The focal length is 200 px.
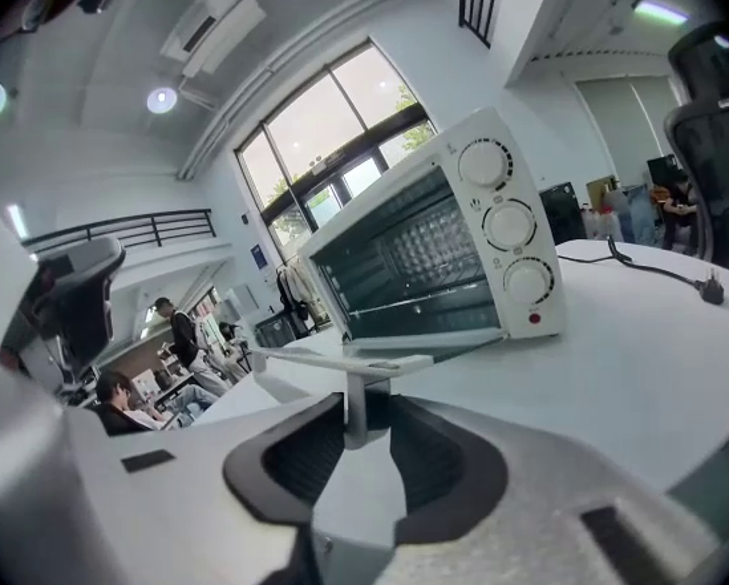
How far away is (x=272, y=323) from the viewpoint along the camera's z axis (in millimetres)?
3628

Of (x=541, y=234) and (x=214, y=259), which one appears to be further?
(x=214, y=259)

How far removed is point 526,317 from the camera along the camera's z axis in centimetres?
19.2

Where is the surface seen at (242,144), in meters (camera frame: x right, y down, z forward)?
(-2.777, -3.381, 3.525)

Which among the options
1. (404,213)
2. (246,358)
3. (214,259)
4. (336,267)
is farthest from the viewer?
(214,259)

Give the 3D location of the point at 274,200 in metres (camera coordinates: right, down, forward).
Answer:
(-1.844, -1.893, 3.683)

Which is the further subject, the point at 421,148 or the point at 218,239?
the point at 218,239

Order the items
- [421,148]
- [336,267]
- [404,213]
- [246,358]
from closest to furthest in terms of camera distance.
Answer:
[421,148] < [404,213] < [336,267] < [246,358]

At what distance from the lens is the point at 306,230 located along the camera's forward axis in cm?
372.0

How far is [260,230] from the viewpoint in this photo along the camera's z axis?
372.7cm

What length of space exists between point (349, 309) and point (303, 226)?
3.698 m

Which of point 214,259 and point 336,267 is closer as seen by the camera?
point 336,267

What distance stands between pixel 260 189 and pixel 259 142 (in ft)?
3.454

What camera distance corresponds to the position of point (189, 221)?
136.65 inches

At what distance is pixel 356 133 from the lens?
2823 millimetres

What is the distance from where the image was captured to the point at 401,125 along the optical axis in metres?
2.547

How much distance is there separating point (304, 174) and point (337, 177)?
2.187 feet

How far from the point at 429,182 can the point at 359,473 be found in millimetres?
342

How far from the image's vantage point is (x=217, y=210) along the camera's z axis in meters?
3.861

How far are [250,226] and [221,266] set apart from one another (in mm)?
1562

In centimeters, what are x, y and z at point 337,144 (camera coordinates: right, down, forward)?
(-46.1, -255.8, 298.4)

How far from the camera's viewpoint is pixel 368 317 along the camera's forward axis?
0.423 meters

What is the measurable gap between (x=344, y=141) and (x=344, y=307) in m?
3.604
